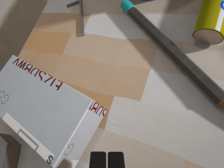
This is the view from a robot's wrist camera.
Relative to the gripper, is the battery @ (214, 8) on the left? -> no
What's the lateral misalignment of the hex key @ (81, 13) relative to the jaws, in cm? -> 3.0 left
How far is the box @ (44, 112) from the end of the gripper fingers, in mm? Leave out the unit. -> 59
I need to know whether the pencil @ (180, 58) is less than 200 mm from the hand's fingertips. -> yes
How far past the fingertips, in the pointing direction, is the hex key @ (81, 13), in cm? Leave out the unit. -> 13.4
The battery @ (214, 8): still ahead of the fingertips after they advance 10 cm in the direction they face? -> no
